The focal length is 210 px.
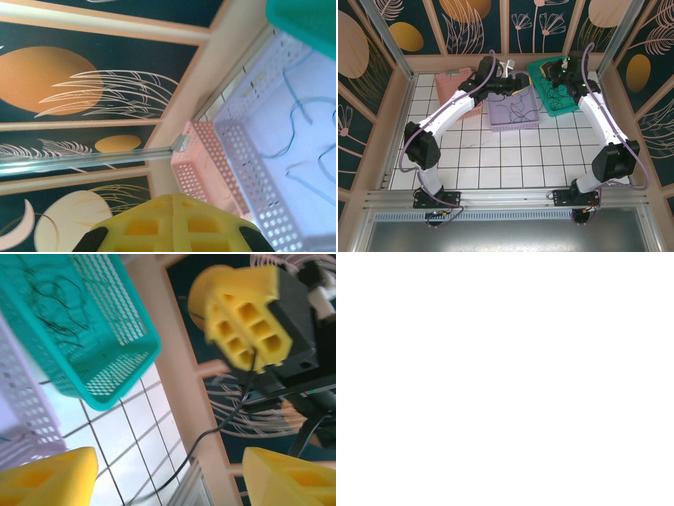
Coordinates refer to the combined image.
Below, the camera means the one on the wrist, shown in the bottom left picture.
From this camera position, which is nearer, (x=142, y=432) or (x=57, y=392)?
(x=57, y=392)

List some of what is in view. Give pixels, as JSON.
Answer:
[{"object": "black cable", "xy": [203, 434]}]

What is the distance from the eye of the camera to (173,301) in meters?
0.631

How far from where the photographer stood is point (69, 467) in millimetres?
73

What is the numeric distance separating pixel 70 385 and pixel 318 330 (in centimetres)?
31.2

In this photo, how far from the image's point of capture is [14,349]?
0.817 feet

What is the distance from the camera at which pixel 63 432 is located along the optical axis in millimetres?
360

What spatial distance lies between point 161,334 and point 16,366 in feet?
1.542

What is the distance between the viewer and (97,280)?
45.3 centimetres

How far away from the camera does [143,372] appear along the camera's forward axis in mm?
418

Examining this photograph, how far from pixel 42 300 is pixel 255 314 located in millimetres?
394

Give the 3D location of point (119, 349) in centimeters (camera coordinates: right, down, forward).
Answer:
(-11.8, -7.7, 50.9)

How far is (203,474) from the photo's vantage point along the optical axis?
0.750 meters

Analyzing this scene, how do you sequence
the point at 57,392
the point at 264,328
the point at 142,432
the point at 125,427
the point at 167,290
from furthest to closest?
the point at 167,290 → the point at 142,432 → the point at 125,427 → the point at 57,392 → the point at 264,328

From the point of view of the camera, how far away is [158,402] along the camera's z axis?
618 millimetres

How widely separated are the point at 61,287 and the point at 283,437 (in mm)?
675

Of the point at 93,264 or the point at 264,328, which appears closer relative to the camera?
the point at 264,328

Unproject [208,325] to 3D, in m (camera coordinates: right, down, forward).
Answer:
(0.027, -0.037, 0.137)
